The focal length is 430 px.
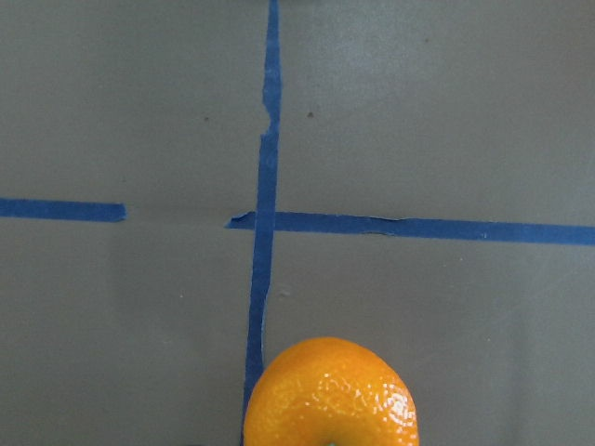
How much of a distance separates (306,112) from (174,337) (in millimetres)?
135

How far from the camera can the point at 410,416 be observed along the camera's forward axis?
17.1 centimetres

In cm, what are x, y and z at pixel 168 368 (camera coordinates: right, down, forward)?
(-6.6, 7.5, 21.8)

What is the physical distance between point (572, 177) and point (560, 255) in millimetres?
42

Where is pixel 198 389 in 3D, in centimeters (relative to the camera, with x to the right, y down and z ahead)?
(-5.1, 8.5, 21.7)

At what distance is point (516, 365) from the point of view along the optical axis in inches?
8.61

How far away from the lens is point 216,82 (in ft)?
0.751

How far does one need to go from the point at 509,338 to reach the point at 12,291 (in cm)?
25.6

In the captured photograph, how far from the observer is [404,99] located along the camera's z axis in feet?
0.750

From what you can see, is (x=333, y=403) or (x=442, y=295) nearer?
(x=333, y=403)

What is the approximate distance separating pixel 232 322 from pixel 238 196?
6.5cm

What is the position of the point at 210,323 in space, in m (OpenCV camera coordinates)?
(-0.045, 0.052, 0.220)

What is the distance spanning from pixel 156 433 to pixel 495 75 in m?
0.256

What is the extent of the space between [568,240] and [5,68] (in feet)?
1.023

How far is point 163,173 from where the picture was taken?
0.739ft

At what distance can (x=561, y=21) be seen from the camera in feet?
0.762

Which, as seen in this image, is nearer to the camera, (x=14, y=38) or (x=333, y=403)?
(x=333, y=403)

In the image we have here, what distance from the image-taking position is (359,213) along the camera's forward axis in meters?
0.224

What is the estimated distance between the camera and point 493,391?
8.57 inches

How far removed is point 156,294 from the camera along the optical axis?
0.724 feet
